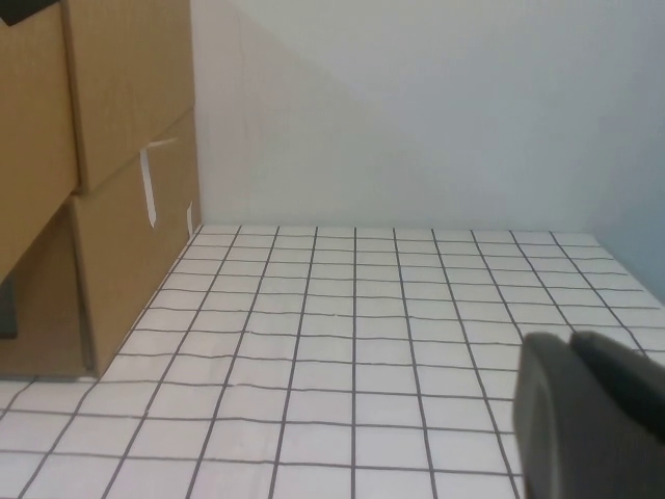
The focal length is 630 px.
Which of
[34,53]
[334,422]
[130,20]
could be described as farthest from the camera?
[130,20]

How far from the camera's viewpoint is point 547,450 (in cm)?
6.9

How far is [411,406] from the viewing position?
447 mm

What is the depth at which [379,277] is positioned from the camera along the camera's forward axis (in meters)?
0.653

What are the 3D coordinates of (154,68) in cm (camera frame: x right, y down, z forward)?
(-15.2, -16.9, 56.5)

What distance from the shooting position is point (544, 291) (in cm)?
62.6

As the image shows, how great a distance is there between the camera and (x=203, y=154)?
2.537 ft

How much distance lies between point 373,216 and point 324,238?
0.253 feet

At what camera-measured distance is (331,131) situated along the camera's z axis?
29.69 inches

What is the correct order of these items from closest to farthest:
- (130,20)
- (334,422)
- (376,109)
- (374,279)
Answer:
(334,422) < (130,20) < (374,279) < (376,109)

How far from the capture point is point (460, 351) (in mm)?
517

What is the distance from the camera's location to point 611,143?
2.438 ft

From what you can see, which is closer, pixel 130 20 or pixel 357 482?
pixel 357 482

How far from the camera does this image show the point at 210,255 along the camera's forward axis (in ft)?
2.317

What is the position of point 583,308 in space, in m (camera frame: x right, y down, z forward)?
(0.244, 0.049, 0.596)

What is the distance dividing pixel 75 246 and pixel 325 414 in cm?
20.7

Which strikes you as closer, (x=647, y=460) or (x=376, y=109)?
(x=647, y=460)

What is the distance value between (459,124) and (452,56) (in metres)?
0.077

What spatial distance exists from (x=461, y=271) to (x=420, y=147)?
0.174 m

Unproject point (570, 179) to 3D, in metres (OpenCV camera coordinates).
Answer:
(0.297, -0.093, 0.763)

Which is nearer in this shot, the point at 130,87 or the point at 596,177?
the point at 130,87

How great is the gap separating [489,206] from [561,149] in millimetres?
105
